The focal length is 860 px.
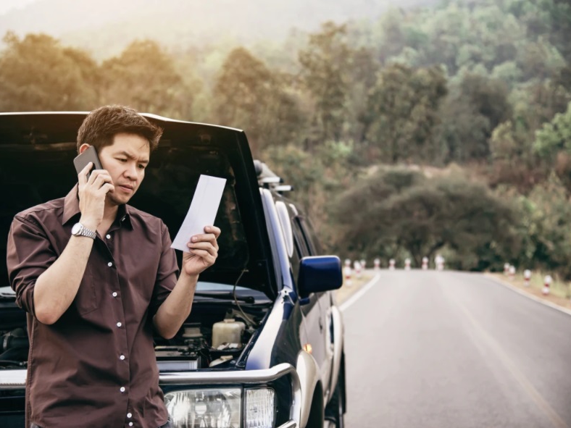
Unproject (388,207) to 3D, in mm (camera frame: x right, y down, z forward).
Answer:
(8084, -515, 68193)

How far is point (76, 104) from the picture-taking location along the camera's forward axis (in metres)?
51.1

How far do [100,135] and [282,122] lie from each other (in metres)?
72.5

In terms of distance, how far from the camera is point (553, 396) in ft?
29.3

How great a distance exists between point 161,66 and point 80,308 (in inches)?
2569

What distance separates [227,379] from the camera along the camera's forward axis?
289cm

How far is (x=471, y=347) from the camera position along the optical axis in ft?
42.6

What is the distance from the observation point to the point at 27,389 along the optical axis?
7.83 ft

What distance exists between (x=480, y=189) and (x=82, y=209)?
224 feet

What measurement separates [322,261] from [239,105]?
7074 centimetres

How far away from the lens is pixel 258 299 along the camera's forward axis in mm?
4350

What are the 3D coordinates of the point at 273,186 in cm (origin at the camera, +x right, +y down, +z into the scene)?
(-8, -18, 566)

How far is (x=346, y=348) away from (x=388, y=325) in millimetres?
3545

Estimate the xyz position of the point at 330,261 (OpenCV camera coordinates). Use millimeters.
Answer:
(216, 225, 4121)

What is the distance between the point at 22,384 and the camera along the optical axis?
2868 mm

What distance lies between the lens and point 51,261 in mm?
2360

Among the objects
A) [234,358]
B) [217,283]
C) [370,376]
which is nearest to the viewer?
[234,358]

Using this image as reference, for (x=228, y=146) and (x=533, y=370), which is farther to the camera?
(x=533, y=370)

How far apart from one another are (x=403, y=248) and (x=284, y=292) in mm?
65356

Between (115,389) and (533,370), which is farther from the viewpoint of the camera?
(533,370)

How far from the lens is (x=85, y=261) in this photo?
2.27 m

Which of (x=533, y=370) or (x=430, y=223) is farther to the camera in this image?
(x=430, y=223)

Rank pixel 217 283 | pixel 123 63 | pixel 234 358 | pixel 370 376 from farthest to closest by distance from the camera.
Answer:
pixel 123 63 > pixel 370 376 > pixel 217 283 > pixel 234 358
